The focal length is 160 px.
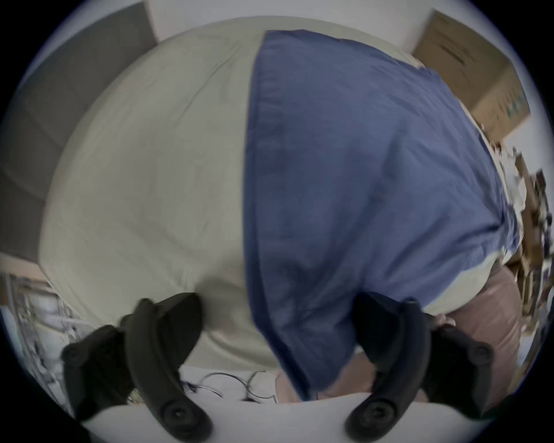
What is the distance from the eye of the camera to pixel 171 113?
4.98 inches

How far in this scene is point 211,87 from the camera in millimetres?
132

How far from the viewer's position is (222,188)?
0.374ft

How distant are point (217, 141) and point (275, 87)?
7.6 cm

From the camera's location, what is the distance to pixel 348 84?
0.382 ft

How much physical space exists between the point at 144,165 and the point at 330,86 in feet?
0.625

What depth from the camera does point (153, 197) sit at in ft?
0.376

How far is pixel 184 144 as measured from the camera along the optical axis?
4.60 inches

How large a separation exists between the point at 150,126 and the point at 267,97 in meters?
0.133

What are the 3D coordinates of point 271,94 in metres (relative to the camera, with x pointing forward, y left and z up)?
(0.117, 0.005, 0.114)

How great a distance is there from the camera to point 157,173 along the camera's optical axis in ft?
0.378

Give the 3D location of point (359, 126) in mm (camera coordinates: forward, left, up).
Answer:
(106, -66, 76)

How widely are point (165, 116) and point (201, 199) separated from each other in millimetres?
118

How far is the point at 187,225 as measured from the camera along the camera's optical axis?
11.1 cm

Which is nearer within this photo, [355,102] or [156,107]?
[355,102]

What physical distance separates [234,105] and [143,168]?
10.4cm

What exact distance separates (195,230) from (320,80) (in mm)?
176

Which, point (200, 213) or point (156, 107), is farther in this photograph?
point (156, 107)

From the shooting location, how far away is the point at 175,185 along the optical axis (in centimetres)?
11.4

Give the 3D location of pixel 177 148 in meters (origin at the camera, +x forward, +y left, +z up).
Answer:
(0.116, 0.086, 0.064)
